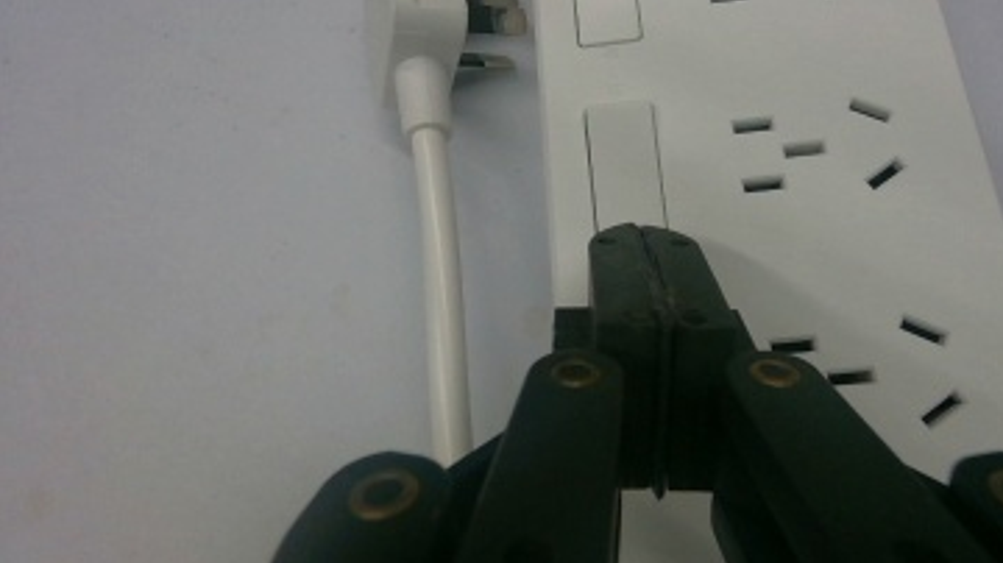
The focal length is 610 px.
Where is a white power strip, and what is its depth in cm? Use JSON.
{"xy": [759, 124], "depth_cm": 12.2}
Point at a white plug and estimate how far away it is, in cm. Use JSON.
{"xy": [422, 12], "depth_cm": 12.5}
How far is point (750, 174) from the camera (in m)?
0.118
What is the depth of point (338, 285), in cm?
14.6
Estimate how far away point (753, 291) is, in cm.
11.1
